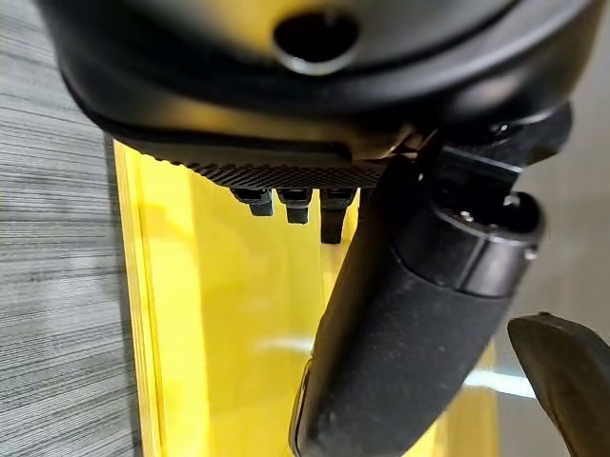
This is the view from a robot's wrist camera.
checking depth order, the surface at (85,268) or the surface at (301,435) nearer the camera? the surface at (301,435)
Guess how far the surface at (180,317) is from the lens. about 0.441 metres
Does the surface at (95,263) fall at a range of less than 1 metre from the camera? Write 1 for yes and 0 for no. 1
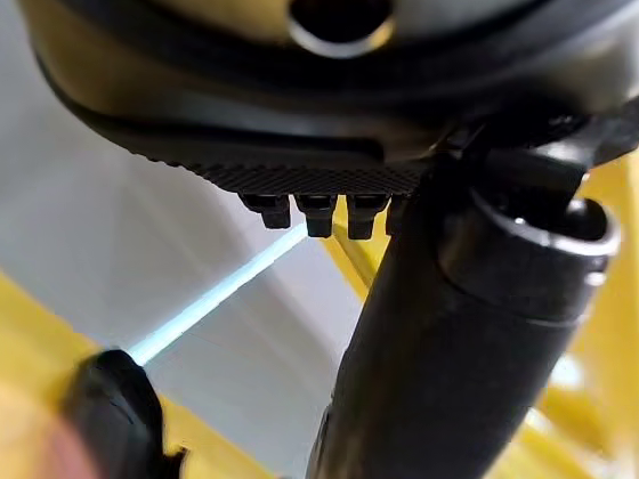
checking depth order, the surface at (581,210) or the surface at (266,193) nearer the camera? the surface at (581,210)
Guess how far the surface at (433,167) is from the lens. about 0.072 metres
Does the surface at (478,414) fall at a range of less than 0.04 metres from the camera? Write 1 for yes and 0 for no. 0
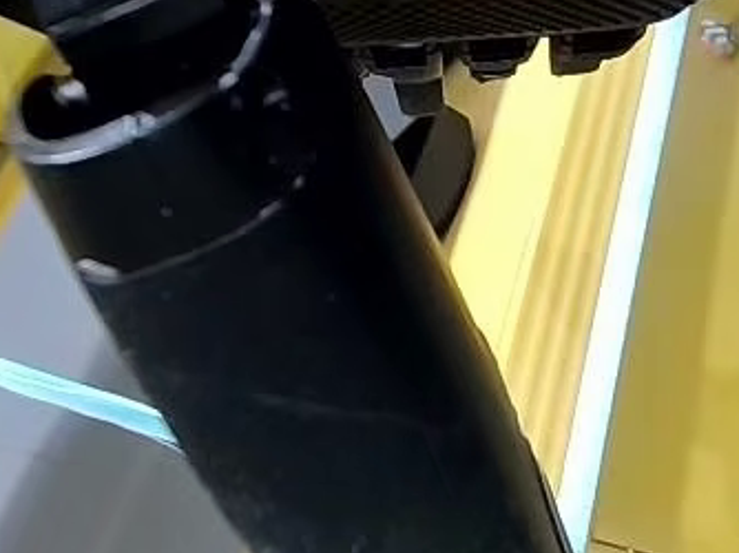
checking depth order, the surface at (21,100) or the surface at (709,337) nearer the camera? the surface at (21,100)
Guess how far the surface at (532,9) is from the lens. about 0.072 metres
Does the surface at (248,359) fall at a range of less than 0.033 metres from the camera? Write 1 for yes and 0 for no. 0
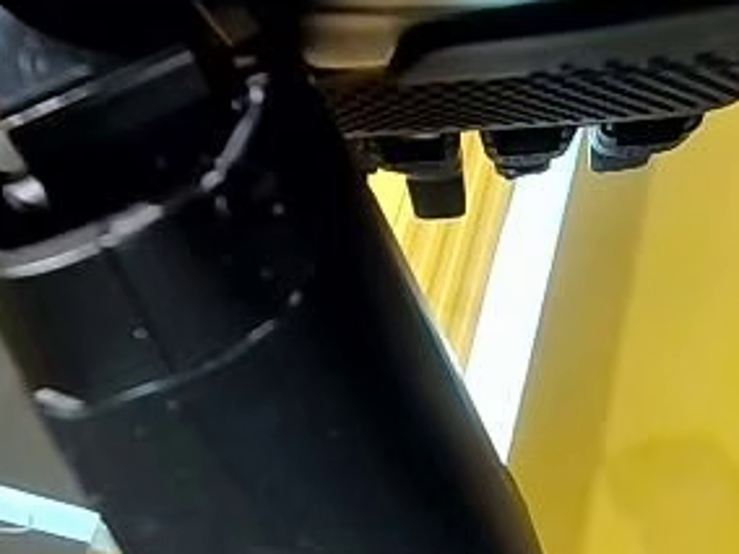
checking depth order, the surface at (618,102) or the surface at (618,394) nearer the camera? the surface at (618,102)
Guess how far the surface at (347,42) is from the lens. about 0.067 metres
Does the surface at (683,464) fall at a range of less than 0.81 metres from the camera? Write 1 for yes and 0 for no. 1
